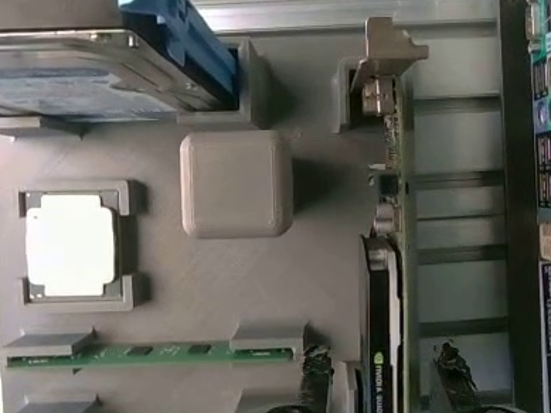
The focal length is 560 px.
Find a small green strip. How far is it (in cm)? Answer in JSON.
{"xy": [98, 354], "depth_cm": 27.0}
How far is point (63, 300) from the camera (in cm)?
27.4
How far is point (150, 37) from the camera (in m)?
0.147
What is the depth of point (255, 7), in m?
0.290
